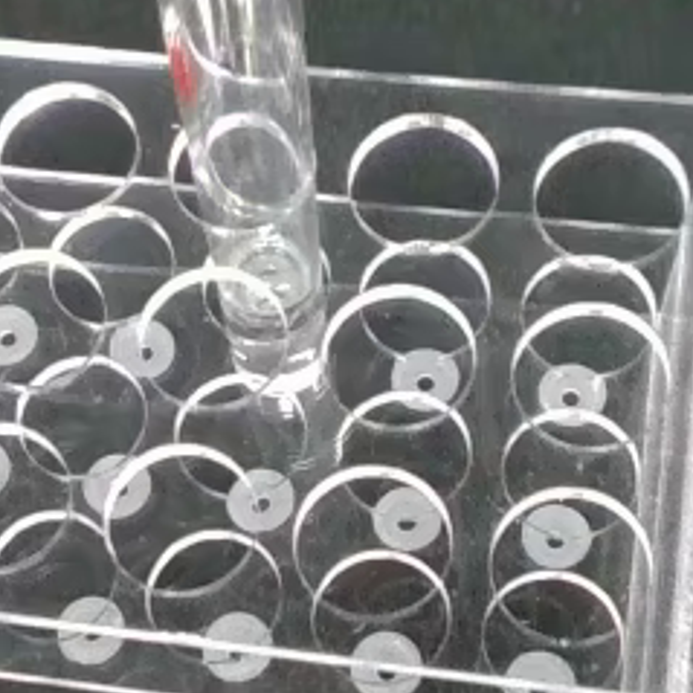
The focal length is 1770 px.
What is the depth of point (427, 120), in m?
0.251
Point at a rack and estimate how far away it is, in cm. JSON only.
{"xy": [13, 442], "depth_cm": 29.7}
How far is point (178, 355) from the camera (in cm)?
29.8
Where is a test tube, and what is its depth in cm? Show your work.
Location: (230, 120)
Edge pixels: (183, 128), (312, 113)
Span in pixels = √((312 - 183)² + (128 - 113)²) = 130 px
Real span ≈ 1.7 cm
Depth = focal length × real span / span in pixels = 1770 × 1.7 / 130 = 23.1 cm
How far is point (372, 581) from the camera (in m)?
0.287
